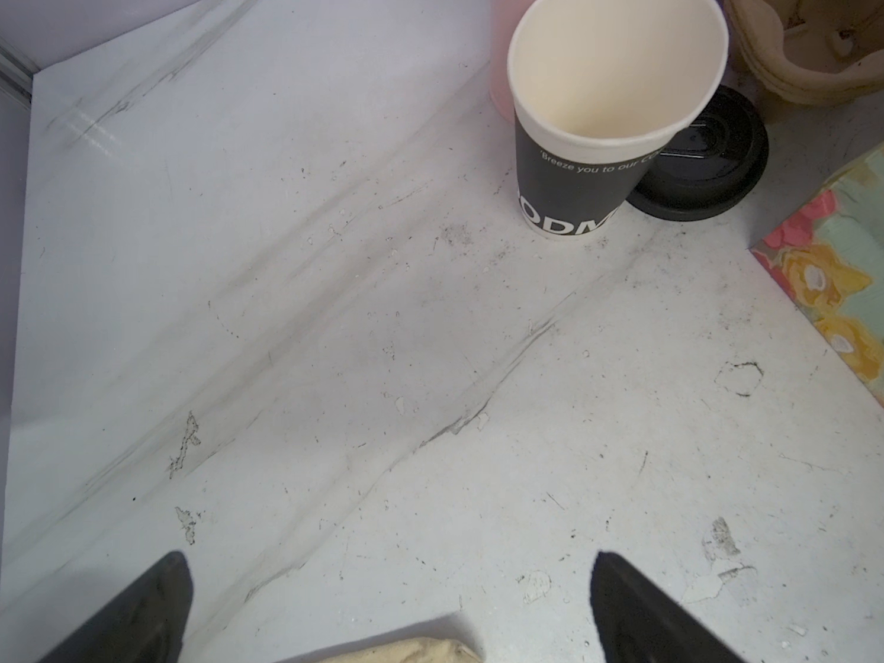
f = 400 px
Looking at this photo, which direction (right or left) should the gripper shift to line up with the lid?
Right.

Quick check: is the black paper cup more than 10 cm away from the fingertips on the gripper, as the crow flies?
Yep.

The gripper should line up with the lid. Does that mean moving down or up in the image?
Up.

